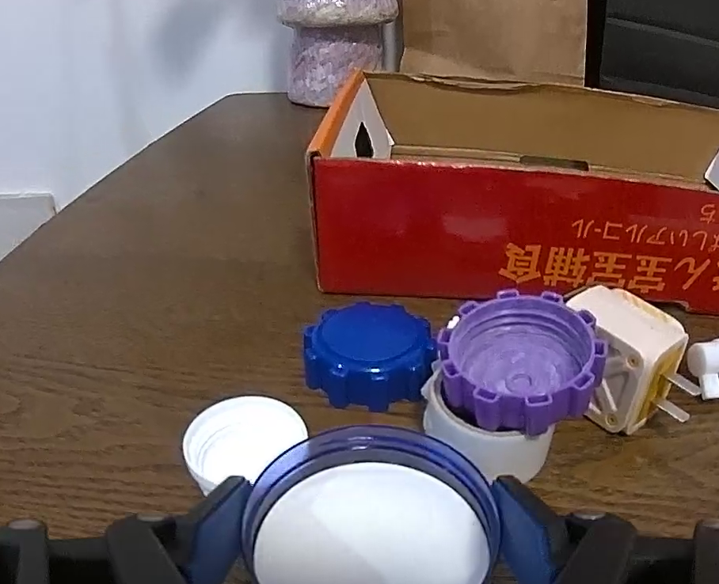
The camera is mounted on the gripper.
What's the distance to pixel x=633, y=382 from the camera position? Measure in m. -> 0.195 m
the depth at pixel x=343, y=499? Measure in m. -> 0.143 m
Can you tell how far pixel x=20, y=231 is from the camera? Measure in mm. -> 936 mm
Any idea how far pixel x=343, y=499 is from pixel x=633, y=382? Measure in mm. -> 117 mm
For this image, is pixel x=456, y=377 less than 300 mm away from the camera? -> Yes
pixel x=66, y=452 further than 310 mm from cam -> No
